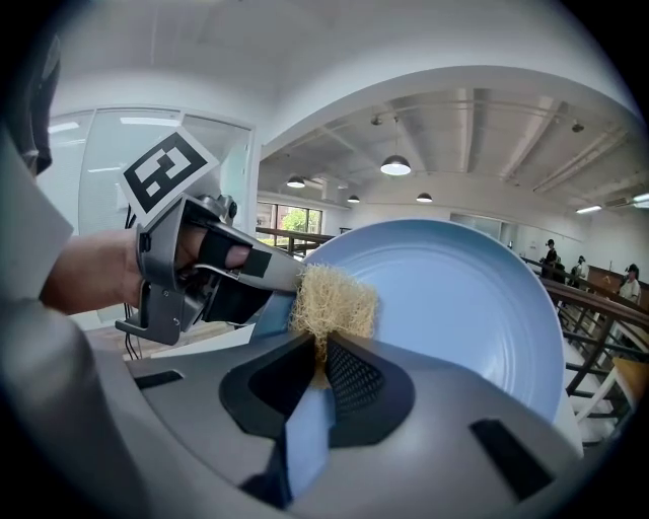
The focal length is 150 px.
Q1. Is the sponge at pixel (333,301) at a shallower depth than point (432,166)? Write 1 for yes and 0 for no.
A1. 1

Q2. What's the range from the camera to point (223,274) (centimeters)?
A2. Point (223,274) sits about 9.9 cm away.

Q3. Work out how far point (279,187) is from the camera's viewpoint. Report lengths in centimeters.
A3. About 509.9 cm from the camera.

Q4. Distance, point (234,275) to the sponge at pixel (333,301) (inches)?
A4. Around 3.0 in.

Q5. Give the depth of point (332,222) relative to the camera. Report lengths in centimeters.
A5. Point (332,222) sits about 745.9 cm away.

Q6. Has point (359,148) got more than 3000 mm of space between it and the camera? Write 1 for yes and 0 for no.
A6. 1

